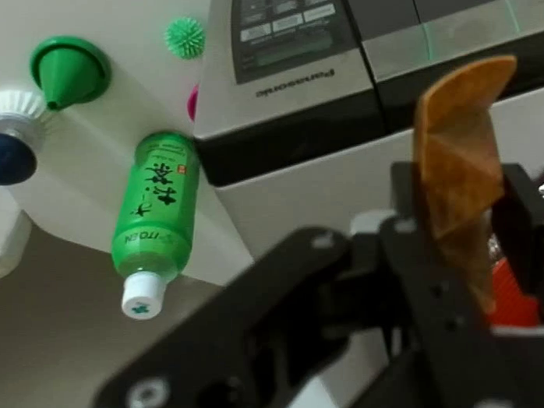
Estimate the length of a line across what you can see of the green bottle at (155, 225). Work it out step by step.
Real size ≈ 6.7 cm
Edges: (118, 216), (192, 235)
Size in the image = √((192 - 118)² + (235 - 216)²) = 76 px
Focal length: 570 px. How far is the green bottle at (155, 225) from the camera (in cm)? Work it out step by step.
Distance from the camera = focal length · real size / size in the image = 570 · 6.7 / 76 = 50.2 cm
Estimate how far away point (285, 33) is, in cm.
33.0
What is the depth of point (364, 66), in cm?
27.2
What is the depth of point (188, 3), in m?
0.53
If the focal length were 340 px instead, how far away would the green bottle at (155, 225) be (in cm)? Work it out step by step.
Distance from the camera = focal length · real size / size in the image = 340 · 6.7 / 76 = 30.0 cm
